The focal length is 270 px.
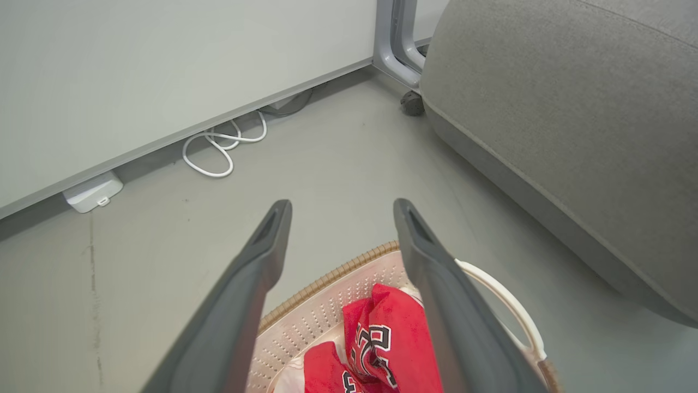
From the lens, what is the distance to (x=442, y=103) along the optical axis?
476 millimetres

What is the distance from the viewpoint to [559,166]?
34.3 cm

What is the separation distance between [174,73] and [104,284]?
1.231ft

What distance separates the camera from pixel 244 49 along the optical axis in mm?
494

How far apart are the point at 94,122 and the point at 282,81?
0.345 metres

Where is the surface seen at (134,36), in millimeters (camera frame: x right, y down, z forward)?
(-324, -230, 387)

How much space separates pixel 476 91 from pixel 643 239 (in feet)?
0.904

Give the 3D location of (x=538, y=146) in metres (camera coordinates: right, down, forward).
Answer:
(0.256, -0.058, 0.357)

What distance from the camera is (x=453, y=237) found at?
479 millimetres

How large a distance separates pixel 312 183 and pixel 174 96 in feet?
0.979

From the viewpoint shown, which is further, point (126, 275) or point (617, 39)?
point (126, 275)

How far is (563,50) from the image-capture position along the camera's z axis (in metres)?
0.293

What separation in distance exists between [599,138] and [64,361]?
77.1cm

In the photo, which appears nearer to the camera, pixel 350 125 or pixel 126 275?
pixel 126 275

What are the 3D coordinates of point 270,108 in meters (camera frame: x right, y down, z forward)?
(-0.196, -0.201, 0.663)

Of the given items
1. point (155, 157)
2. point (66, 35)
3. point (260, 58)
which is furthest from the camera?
point (155, 157)

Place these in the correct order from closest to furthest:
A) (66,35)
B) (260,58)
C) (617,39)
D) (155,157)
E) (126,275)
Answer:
(617,39), (66,35), (126,275), (260,58), (155,157)

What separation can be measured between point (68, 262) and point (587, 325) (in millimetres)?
864

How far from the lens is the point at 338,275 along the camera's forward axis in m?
0.280

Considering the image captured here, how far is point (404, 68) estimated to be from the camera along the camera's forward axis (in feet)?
2.166

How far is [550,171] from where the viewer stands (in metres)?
0.357

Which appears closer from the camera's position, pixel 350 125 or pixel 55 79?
pixel 55 79

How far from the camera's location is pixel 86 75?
0.381m
